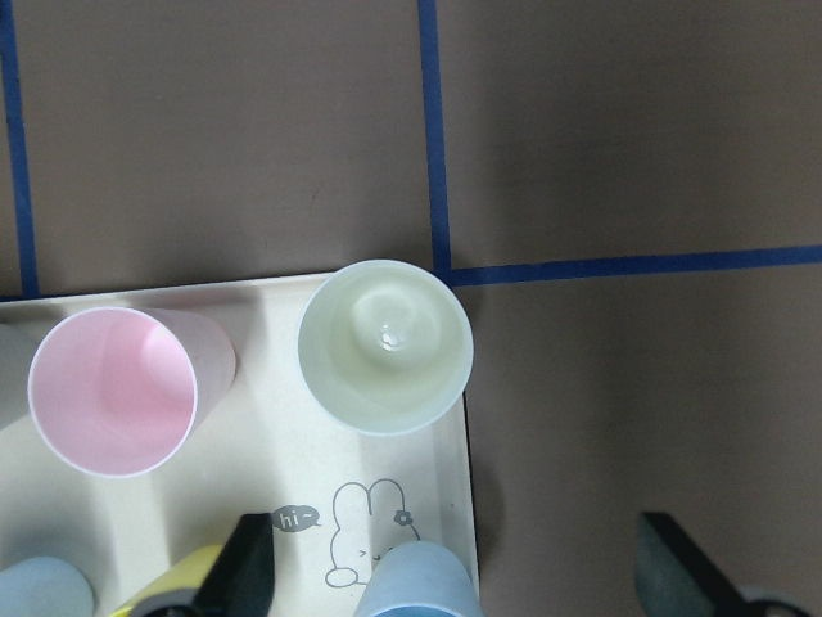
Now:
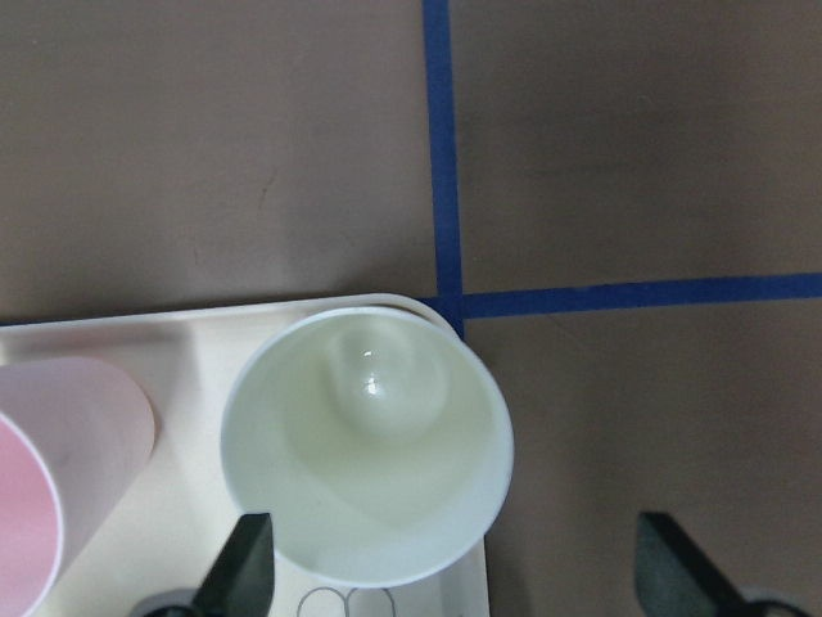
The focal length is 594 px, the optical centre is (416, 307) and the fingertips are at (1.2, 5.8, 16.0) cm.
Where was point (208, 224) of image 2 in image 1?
[274, 220]
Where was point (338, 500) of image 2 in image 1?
[363, 398]
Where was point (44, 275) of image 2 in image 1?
[161, 255]
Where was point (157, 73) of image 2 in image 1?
[240, 117]
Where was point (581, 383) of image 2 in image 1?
[537, 333]
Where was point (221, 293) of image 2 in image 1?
[282, 268]
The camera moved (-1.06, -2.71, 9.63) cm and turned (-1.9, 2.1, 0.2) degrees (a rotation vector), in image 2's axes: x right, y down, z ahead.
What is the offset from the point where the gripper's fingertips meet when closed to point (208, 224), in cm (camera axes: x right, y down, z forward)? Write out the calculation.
Match in image 1: (274, 220)
Lens distortion: small
Without the rotation = (274, 220) rotated by (1.9, -2.1, -0.2) degrees = (250, 199)
Parallax in x = 250 − 208 = 42 px
Pixels from centre = 250 − 416 = -166 px
Depth = (focal length × move right − pixels from centre × move ahead) / parallax = (594 × (-1.06) − (-166) × 9.63) / 42 = (-629.64 − (-1598.58)) / 42 = 968.94 / 42 = 23.1 cm
Right of the camera = (x − centre x) × depth / focal length = (208 − 416) × 23.1 / 594 = -8.1 cm
Down from the camera = (y − centre y) × depth / focal length = (224 − 307) × 23.1 / 594 = -3.2 cm
Offset = (right, down, depth) − fingertips = (-8.1, -3.2, 23.1) − (1.2, 5.8, 16.0) = (-9.3, -9.0, 7.1) cm
Is that point where the fingertips would close? no
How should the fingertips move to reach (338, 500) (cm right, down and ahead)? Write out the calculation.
Match in image 1: (363, 398)
Lens distortion: small
Without the rotation = (363, 398) rotated by (1.9, -2.1, -0.2) degrees = (342, 378)
Parallax in y = 378 − 500 = -122 px
Pixels from centre = 378 − 307 = 71 px
Depth = (focal length × move down − pixels from centre × move ahead) / parallax = (594 × (-2.71) − 71 × 9.63) / (-122) = (-1609.74 − 683.73) / (-122) = -2293.47 / (-122) = 18.8 cm
Right of the camera = (x − centre x) × depth / focal length = (338 − 416) × 18.8 / 594 = -2.5 cm
Down from the camera = (y − centre y) × depth / focal length = (500 − 307) × 18.8 / 594 = 6.1 cm
Offset = (right, down, depth) − fingertips = (-2.5, 6.1, 18.8) − (1.2, 5.8, 16.0) = (-3.7, 0.3, 2.8) cm
Is that point where the fingertips would close? no
